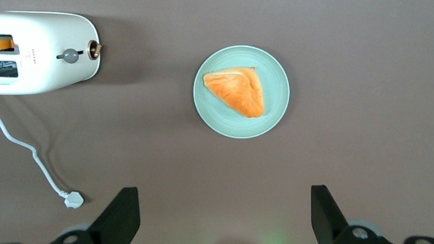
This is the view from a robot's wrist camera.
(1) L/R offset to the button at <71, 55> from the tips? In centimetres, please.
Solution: Left by 28.1 centimetres.
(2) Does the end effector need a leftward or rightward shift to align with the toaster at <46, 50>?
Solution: Left.
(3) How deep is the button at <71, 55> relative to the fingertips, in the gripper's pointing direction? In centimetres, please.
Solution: 33.5 centimetres.
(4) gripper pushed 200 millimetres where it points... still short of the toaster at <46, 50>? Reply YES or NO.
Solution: YES.
